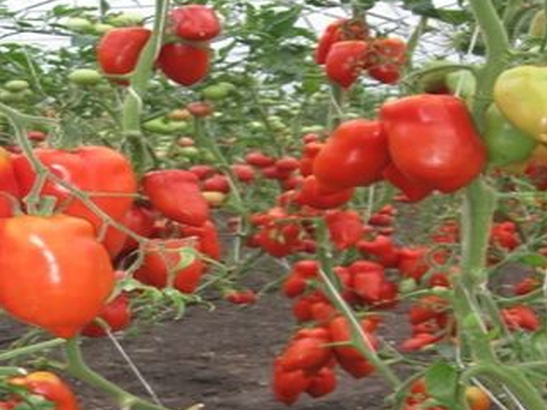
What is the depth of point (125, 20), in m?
2.809
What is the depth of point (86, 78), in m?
2.646
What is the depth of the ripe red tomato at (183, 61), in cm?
179.9
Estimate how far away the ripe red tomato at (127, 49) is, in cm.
177.3
